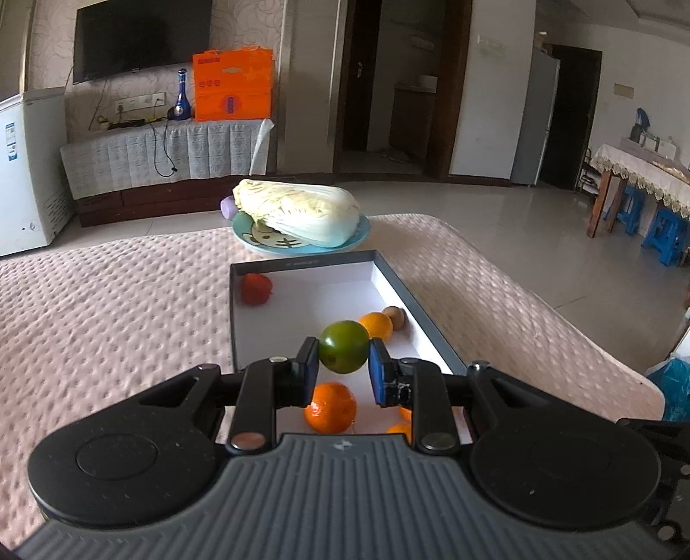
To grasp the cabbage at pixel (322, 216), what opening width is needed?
approx. 7.5 centimeters
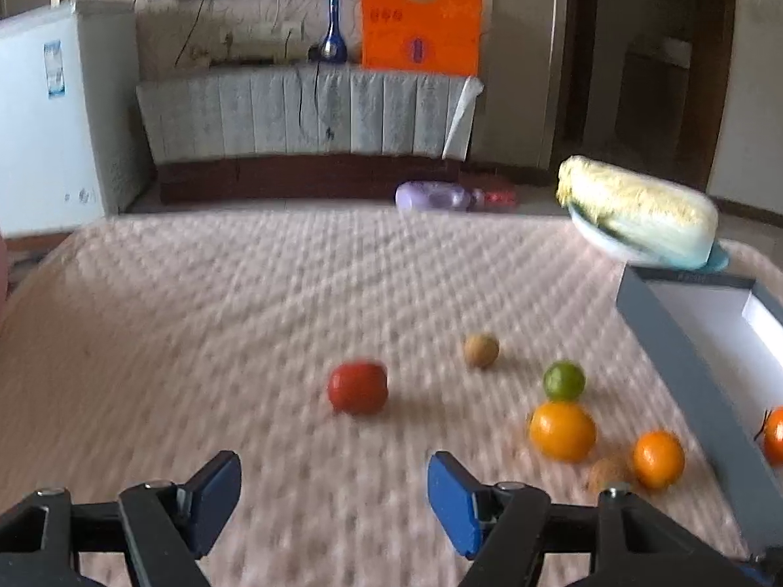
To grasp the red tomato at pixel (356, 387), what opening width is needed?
approx. 3.4 centimeters
